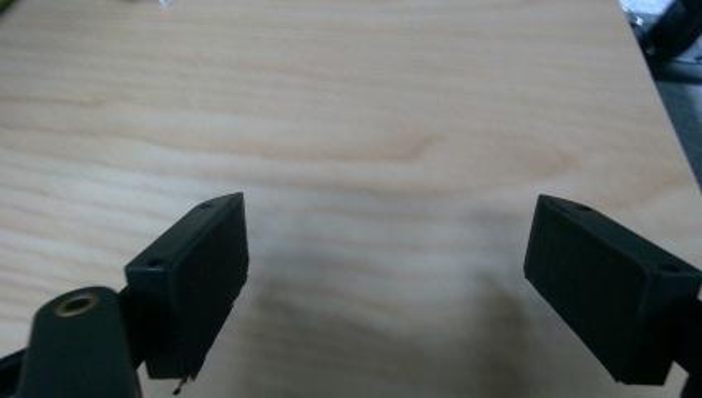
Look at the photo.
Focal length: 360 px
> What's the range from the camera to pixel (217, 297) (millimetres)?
78 mm.
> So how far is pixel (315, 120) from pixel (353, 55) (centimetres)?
4.1 cm.
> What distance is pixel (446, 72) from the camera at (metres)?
0.155 m.
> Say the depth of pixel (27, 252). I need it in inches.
4.5 in.
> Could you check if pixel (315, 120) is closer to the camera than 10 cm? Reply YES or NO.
NO.
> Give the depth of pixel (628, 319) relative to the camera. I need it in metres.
0.065 m.
